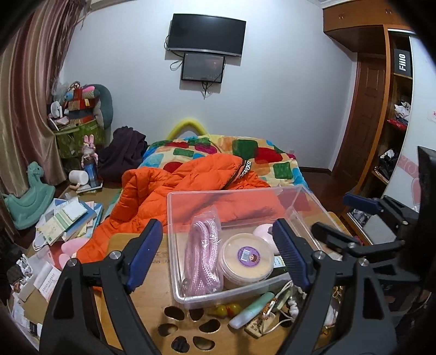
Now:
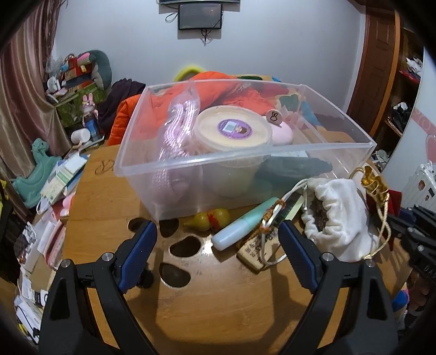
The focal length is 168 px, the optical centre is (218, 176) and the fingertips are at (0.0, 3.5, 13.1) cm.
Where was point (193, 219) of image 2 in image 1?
[216, 310]
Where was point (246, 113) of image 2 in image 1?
[255, 238]
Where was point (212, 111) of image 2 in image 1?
[232, 240]
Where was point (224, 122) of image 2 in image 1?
[241, 251]
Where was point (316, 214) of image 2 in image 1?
[298, 299]
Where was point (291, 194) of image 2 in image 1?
[281, 292]
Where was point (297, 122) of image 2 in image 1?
[290, 216]
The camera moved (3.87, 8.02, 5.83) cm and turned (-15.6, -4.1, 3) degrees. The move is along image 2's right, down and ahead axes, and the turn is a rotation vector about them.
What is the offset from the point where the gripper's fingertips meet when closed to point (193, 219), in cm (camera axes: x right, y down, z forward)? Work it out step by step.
In image 1: (216, 310)
Lens distortion: large, but it mostly cancels out here
Corrected for the turn = (216, 310) rotated by (15.6, 4.1, -3) degrees = (232, 247)
Shift in x = 232 - 193 = 39 px
Pixels from centre = 232 - 218 = 14 px
Depth = (focal length * move right - pixels from centre * move ahead) / shift = (168 * 3.87 - 14 * 5.83) / 39 = (650.16 - 81.62) / 39 = 568.54 / 39 = 14.6 cm
Right of the camera: about -2.2 cm
Down from the camera: about 3.9 cm
From the fingertips = (right, down, depth) - fingertips = (-2.2, 3.9, 14.6) - (0.0, 3.5, 13.1) = (-2.2, 0.4, 1.5) cm
Is that point where the fingertips would close? maybe
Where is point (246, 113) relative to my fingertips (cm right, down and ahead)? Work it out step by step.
In image 1: (255, 238)
Lens distortion: too large to triangulate
Depth: about 14.9 cm
Right of the camera: about 2.7 cm
Down from the camera: about -5.9 cm
From the fingertips = (right, down, depth) - fingertips = (2.7, -5.9, 14.9) - (0.0, 3.5, 13.1) = (2.7, -9.4, 1.8) cm
Is that point where the fingertips would close? no
